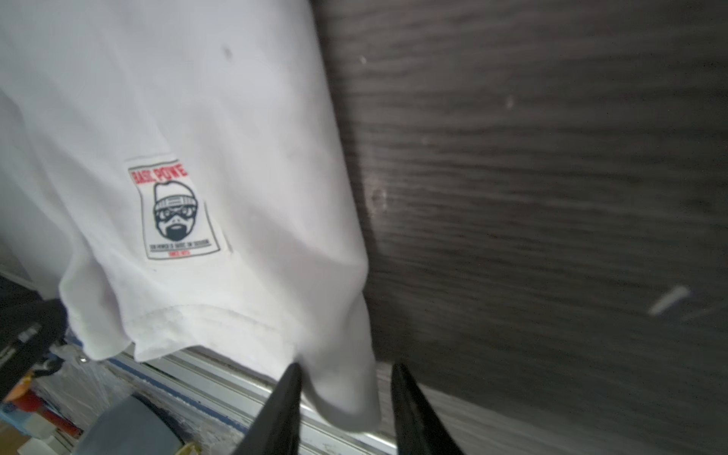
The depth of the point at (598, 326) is 2.4 in.
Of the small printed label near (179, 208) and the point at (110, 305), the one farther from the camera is the point at (110, 305).
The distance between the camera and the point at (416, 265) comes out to 2.9 in.
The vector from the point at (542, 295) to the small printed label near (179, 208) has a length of 4.3 in.
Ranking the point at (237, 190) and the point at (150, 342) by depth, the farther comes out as the point at (150, 342).
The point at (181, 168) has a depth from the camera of 3.0 in.
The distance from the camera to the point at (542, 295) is 2.5 in.
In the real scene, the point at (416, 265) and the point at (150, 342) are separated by 5.4 in, point to point.
